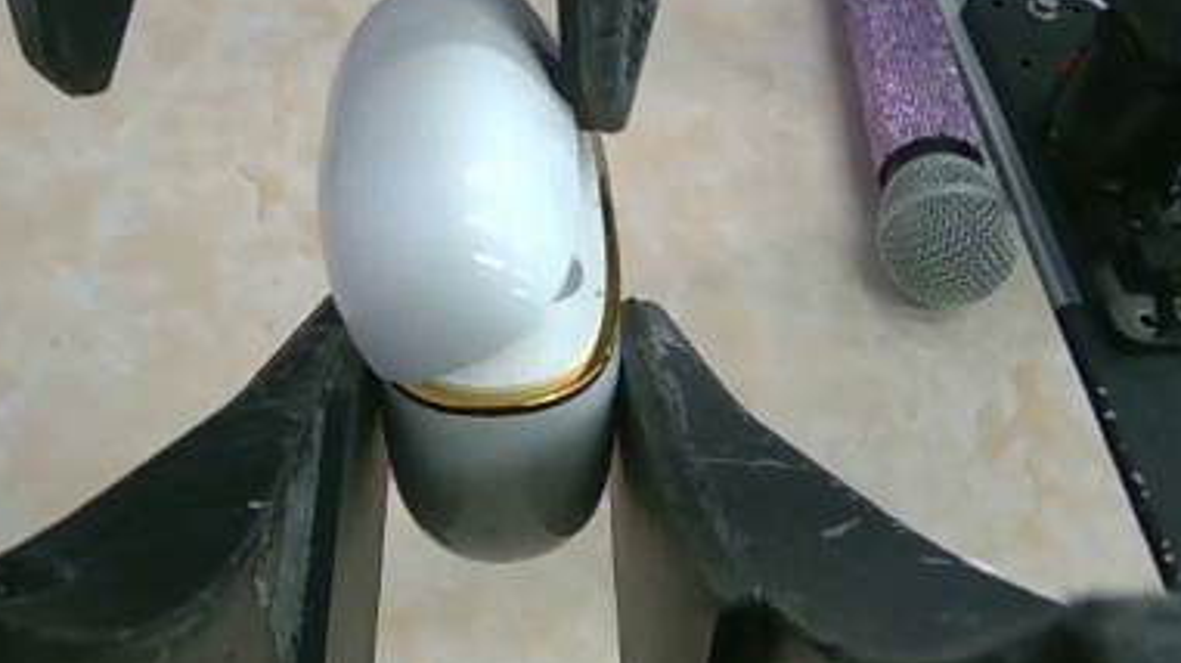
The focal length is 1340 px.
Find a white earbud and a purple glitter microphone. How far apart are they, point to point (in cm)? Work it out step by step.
White earbud: pixel (466, 178), depth ≈ 11.1 cm
Purple glitter microphone: pixel (940, 224), depth ≈ 48.2 cm
Gap in the image plane ≈ 16.5 cm
Depth gap = 48.2 - 11.1 = 37.1 cm
Total distance = √(gap in the image plane² + depth gap²) = √(16.5² + 37.1²) = 40.6 cm
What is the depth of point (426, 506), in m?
0.120
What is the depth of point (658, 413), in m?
0.106
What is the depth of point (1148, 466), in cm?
47.2
